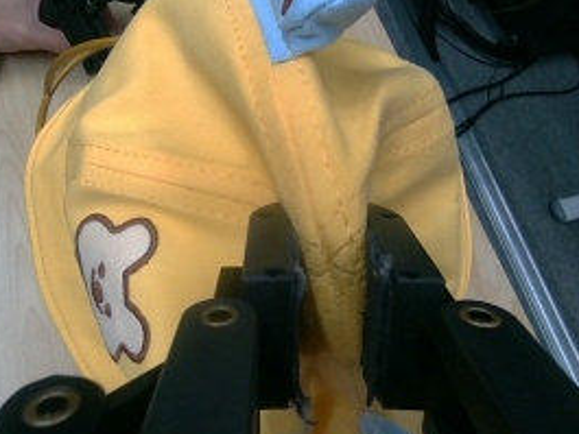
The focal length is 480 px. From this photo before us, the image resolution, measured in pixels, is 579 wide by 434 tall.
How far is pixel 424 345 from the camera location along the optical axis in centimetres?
8.1

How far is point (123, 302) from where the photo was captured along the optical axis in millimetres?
121

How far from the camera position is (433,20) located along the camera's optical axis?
154.8cm

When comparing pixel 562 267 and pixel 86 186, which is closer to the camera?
pixel 86 186

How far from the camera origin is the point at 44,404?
5.7cm

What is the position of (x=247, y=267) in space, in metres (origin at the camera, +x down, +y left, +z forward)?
(0.009, 0.007, 0.081)

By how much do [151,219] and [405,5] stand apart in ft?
5.767

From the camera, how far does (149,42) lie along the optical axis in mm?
122

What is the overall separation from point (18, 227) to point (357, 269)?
0.400 meters

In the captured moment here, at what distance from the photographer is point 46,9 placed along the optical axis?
422mm

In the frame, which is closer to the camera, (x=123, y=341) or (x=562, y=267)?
(x=123, y=341)

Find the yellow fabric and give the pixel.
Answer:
[335,278]

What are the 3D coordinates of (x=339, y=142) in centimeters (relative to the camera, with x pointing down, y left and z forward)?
(-1.5, -1.0, 9.5)

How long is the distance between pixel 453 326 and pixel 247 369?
32 mm

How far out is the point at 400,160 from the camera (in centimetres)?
14.7

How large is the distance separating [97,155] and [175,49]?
34 millimetres

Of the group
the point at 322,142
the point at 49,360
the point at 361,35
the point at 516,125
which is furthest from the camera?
the point at 516,125

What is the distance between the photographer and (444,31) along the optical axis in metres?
1.653
